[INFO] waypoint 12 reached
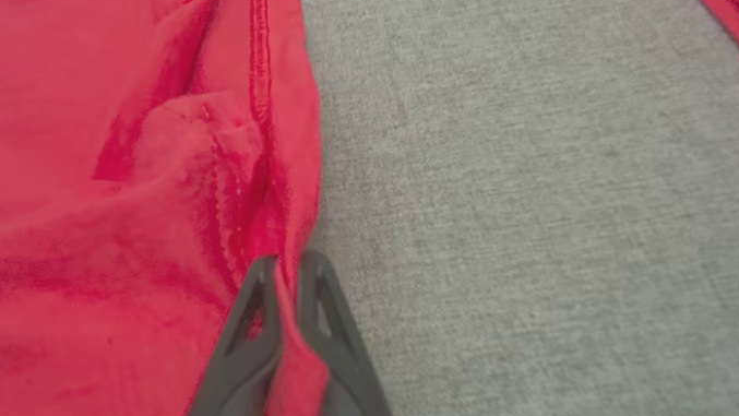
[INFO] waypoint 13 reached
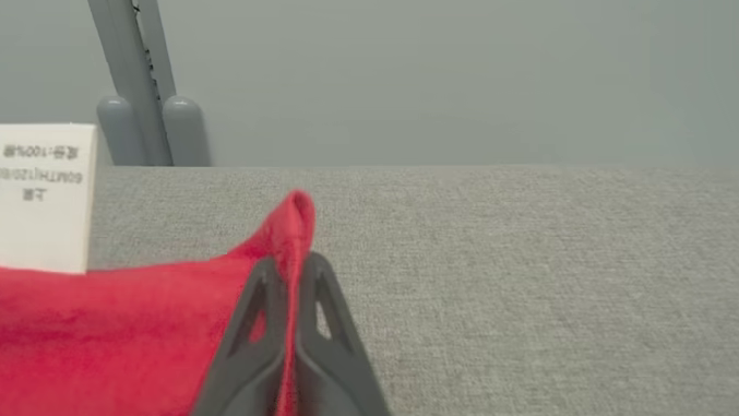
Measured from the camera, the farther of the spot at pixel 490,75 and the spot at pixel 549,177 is the spot at pixel 490,75.
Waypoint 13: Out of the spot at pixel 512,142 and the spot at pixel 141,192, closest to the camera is the spot at pixel 141,192.
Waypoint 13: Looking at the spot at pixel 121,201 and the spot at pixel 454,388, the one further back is the spot at pixel 121,201.
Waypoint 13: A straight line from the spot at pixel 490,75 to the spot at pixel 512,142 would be 3.0 in long.
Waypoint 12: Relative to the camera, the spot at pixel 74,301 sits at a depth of 4.1 in.
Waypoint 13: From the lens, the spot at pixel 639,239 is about 8.4 in away.
